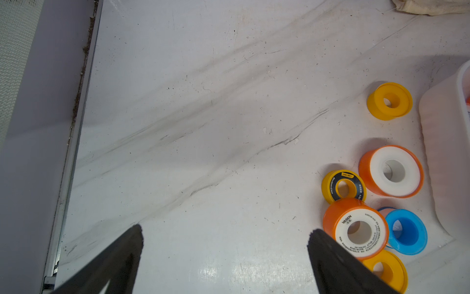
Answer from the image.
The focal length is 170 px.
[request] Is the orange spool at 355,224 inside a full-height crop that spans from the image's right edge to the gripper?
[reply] Yes.
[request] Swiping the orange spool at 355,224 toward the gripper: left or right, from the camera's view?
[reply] Left.
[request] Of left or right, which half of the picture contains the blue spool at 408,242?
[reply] Right.
